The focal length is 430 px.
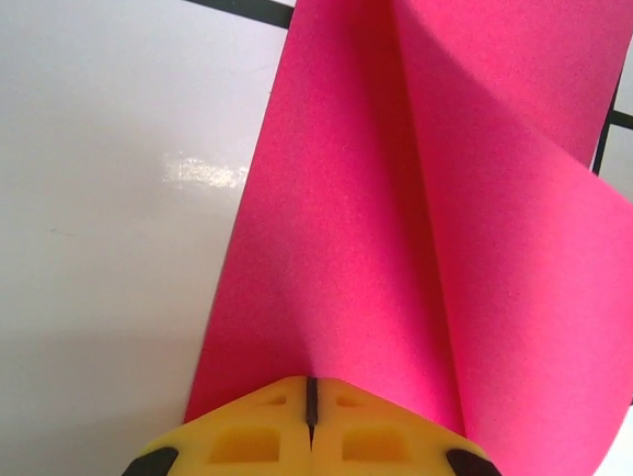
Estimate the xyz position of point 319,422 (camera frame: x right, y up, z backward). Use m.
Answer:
(0.000, -0.031, -0.071)

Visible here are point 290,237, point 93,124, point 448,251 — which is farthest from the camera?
point 448,251

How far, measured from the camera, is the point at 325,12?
0.262 ft

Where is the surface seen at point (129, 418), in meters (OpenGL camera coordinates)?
(-0.034, -0.033, -0.077)

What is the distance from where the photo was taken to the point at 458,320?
0.113m

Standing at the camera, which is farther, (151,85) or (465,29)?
(465,29)

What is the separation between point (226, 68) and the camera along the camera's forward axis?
0.242 ft

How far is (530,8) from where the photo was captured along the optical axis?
0.104m

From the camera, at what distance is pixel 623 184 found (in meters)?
0.139

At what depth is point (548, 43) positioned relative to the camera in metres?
0.110

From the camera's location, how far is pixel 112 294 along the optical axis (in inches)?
2.83

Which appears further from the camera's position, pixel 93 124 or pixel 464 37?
pixel 464 37

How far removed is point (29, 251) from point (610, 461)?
0.700ft

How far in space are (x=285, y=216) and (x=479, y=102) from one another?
0.053m

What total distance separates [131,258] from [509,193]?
0.086 m

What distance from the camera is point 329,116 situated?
0.279 feet

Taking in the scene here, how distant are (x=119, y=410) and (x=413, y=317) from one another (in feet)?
0.221

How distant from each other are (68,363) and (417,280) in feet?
0.247

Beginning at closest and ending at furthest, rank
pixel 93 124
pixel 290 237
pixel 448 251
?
pixel 93 124 → pixel 290 237 → pixel 448 251

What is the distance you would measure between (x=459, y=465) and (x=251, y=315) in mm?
44

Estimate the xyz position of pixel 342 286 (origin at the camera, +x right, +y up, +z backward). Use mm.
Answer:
(6, -11, -94)

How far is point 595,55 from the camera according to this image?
0.393ft

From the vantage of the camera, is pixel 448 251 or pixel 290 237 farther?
pixel 448 251
